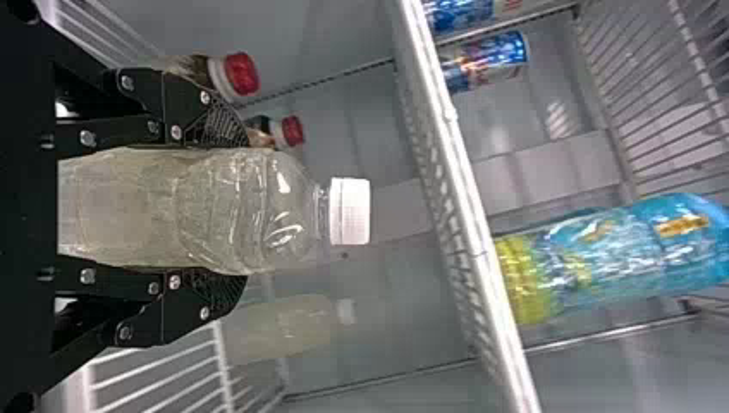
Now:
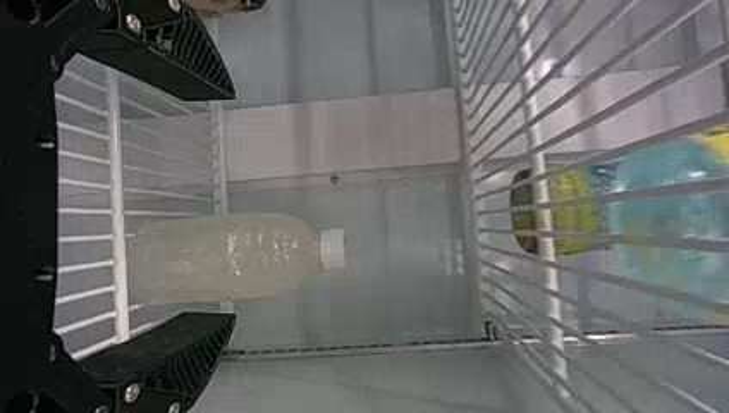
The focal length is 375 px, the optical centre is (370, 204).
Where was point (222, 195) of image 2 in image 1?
[267, 283]
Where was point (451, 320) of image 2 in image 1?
[448, 348]
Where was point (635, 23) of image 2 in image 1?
[541, 106]
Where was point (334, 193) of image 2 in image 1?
[346, 266]
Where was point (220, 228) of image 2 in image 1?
[274, 309]
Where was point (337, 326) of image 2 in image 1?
[365, 365]
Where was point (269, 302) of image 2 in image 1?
[312, 354]
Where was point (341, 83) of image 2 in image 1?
hidden
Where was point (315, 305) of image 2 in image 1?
[346, 351]
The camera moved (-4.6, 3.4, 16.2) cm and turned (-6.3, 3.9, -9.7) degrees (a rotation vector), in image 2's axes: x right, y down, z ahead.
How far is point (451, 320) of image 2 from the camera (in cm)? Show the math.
Same point in image 1: (448, 348)
Lens distortion: small
With the camera's turn undone = (448, 348) rotated by (6.3, -3.9, 9.7) degrees = (399, 310)
Disparity in x = 399 − 451 = -52 px
Pixels from centre = 399 − 370 = 29 px
Depth = (focal length × move right − pixels from centre × move ahead) / disparity = (375 × (-4.6) − 29 × 16.2) / (-52) = (-1725 − 469.8) / (-52) = -2194.8 / (-52) = 42.2 cm
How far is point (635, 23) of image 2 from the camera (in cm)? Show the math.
Same point in image 1: (541, 106)
Lens distortion: small
With the camera's turn undone = (541, 106) rotated by (6.3, -3.9, 9.7) degrees = (533, 93)
Disparity in x = 533 − 635 = -102 px
Pixels from centre = 533 − 370 = 163 px
Depth = (focal length × move right − pixels from centre × move ahead) / disparity = (375 × (-4.6) − 163 × 16.2) / (-102) = (-1725 − 2640.6) / (-102) = -4365.6 / (-102) = 42.8 cm
